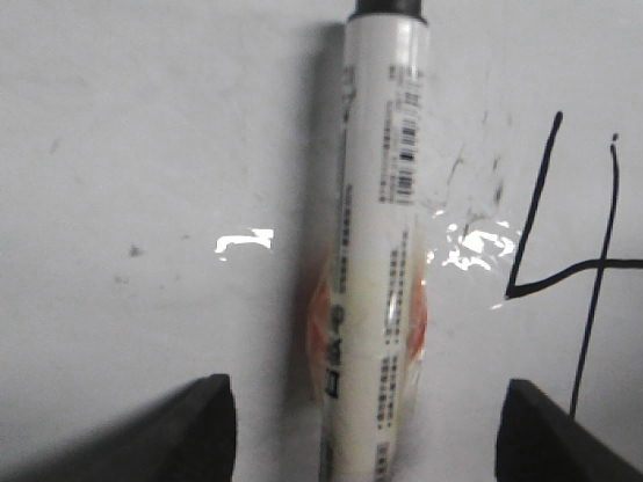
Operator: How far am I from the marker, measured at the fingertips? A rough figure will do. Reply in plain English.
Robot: The gap is 35 mm.
